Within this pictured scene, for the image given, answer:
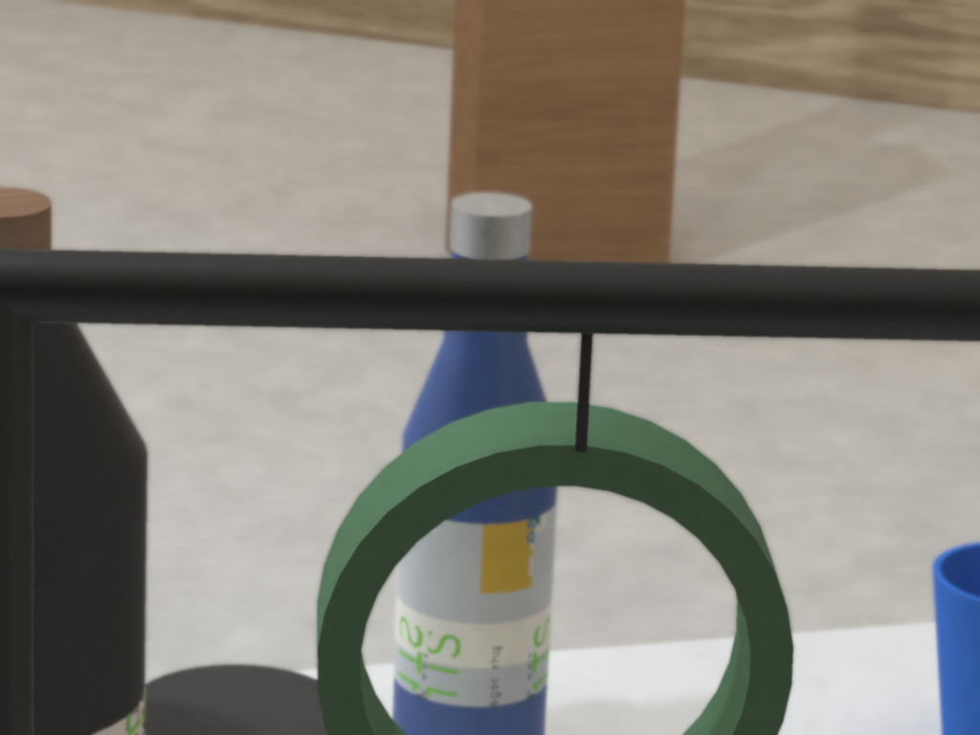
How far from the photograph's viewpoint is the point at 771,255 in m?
4.16

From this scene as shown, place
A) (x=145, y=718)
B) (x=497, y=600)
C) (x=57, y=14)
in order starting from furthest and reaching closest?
(x=57, y=14) > (x=497, y=600) > (x=145, y=718)

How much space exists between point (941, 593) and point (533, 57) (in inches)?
99.89

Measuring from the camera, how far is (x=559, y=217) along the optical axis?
13.196 feet

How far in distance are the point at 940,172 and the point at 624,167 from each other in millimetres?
620

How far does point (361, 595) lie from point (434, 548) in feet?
2.25

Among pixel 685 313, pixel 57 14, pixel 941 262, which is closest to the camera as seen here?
pixel 685 313

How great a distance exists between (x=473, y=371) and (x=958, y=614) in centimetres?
22.1

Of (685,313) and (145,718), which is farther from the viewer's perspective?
(145,718)

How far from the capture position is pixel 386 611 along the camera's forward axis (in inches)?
124.79

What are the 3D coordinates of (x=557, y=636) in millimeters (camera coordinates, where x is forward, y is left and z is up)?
(3133, -57, -228)

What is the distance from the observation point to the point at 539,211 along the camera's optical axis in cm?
401.3

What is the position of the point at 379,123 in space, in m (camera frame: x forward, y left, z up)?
(4.595, 0.137, 0.302)

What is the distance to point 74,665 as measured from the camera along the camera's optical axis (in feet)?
3.60

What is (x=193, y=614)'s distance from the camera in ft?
10.32

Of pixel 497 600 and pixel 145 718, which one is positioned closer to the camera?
pixel 145 718

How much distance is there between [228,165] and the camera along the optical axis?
14.437 feet

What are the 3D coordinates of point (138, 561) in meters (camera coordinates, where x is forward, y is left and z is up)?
(1.114, 0.106, -0.058)

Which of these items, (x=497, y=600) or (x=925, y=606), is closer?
(x=497, y=600)

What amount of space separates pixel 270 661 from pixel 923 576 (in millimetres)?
614

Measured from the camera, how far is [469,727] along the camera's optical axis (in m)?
1.42

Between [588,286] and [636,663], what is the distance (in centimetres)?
87.9

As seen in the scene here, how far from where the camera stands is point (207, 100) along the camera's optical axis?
15.291ft
